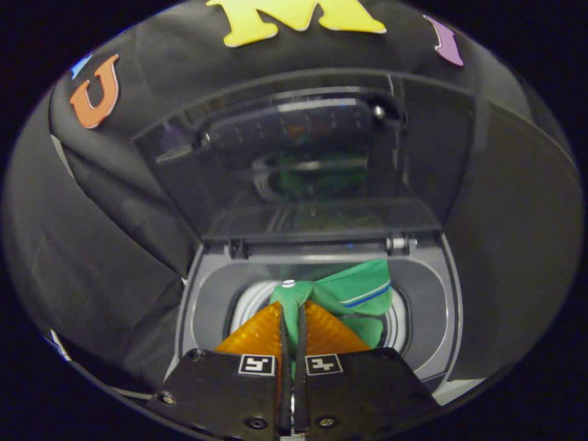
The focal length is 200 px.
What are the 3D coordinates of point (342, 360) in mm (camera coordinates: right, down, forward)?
(20, 65, 58)

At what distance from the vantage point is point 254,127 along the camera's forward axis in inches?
5.82

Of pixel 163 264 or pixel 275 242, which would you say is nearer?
pixel 275 242

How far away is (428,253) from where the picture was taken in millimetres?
194

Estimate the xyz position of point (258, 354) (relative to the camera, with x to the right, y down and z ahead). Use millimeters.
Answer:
(-17, 72, 70)

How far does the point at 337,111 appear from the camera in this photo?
12.8 cm

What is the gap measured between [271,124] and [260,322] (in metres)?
0.168

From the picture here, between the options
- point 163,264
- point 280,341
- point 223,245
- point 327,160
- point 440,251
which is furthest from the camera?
point 163,264

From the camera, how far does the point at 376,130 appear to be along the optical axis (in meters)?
0.135

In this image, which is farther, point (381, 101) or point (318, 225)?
point (318, 225)

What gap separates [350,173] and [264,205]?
0.100 meters

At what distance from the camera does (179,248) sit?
2.931ft

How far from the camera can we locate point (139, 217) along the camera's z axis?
2.184 ft

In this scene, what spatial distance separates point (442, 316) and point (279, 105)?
264 mm

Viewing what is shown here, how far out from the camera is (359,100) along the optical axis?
0.387 feet

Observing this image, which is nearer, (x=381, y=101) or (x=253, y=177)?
(x=381, y=101)

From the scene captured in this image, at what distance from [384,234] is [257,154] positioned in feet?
0.558

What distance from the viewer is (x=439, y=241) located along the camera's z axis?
7.79 inches

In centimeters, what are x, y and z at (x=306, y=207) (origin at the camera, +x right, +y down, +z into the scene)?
(1.3, -1.6, 21.1)

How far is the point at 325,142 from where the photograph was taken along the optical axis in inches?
5.95

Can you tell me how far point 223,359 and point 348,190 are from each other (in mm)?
183

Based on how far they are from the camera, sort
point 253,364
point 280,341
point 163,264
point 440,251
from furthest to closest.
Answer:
point 163,264, point 440,251, point 280,341, point 253,364

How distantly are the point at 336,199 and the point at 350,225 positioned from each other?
0.140 feet
